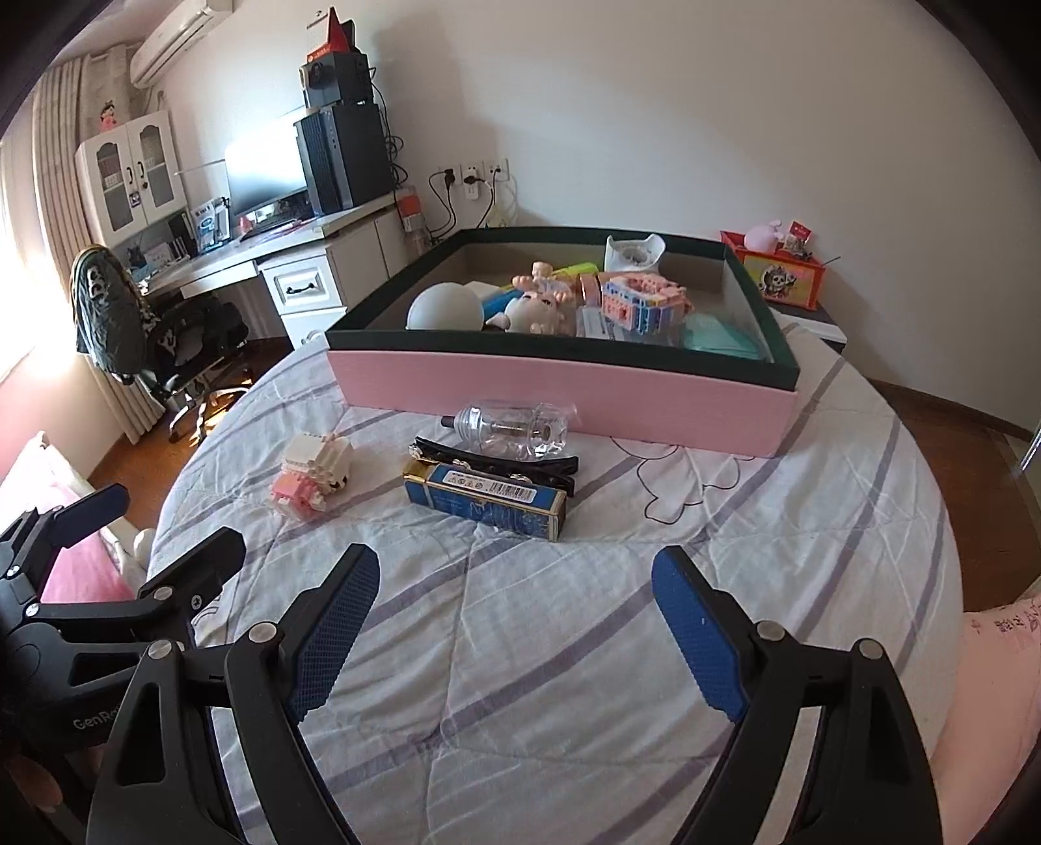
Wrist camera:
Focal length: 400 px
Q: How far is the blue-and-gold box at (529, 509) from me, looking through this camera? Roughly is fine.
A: Roughly 17 centimeters.
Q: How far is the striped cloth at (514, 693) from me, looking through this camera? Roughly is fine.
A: Roughly 13 centimeters.
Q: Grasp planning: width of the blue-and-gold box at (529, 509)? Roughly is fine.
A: Roughly 2 centimeters.
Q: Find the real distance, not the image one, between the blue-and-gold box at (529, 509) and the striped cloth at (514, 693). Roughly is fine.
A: Roughly 8 centimeters.
